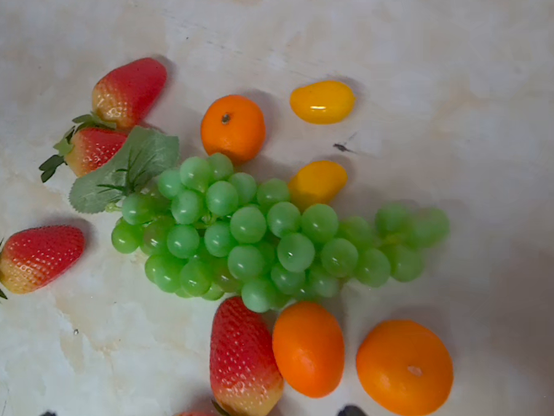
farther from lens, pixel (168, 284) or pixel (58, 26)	pixel (58, 26)
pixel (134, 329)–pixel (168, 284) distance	2.0 in
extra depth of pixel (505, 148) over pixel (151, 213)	1.6 in
